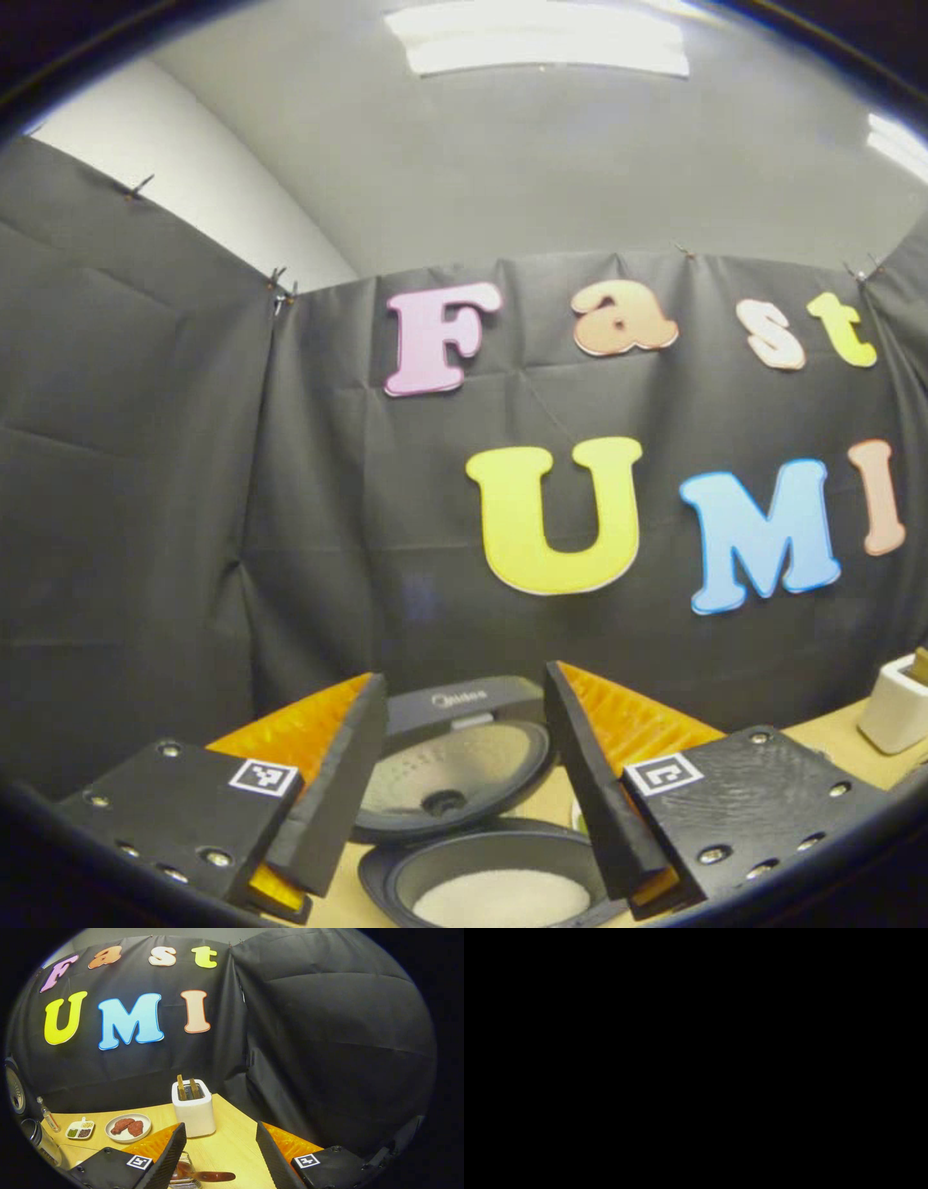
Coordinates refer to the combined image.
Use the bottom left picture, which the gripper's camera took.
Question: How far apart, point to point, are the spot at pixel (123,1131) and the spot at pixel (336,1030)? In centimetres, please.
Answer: approx 100.3 centimetres

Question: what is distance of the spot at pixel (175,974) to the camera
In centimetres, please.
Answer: Somewhere near 73.6 centimetres.

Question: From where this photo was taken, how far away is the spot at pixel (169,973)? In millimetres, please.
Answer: The depth is 714 millimetres.

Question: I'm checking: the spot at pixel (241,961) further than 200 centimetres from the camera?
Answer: No

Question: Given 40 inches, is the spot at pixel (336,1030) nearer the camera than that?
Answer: Yes

